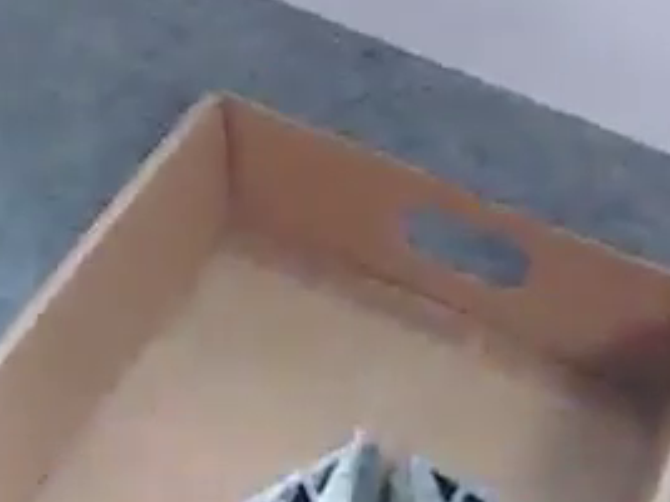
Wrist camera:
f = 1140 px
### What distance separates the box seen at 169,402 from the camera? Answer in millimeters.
404 millimeters

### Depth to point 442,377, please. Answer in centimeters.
40.7 centimeters

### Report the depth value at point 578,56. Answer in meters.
0.443 meters

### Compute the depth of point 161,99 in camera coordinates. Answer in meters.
0.483 meters

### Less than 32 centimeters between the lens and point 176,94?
Nope

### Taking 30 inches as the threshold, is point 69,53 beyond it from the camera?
Nope

